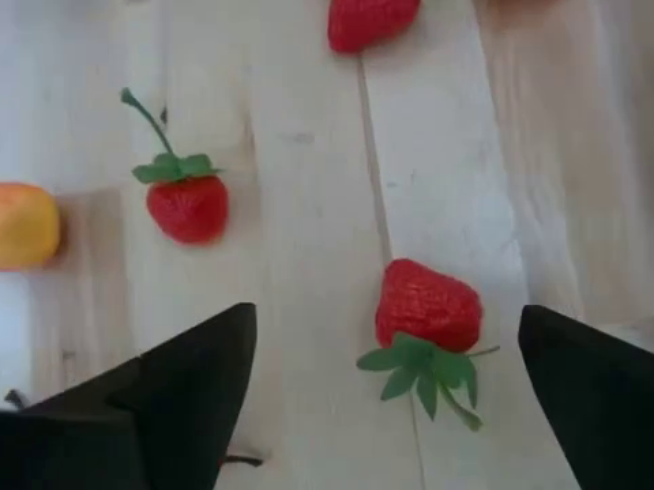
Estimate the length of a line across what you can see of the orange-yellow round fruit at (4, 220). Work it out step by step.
Actual size ≈ 2.8 cm
Edges: (4, 183), (4, 268)
Size in the image = 268 - 183 = 85 px
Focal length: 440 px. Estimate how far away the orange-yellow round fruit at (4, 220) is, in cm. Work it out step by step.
Depth = focal length × actual size / size in the image = 440 × 2.8 / 85 = 14.5 cm
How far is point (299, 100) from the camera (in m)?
0.16
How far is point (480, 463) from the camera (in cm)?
14.3
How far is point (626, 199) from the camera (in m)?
0.15
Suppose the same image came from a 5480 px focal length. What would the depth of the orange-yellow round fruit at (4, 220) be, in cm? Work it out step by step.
Depth = focal length × actual size / size in the image = 5480 × 2.8 / 85 = 180.5 cm
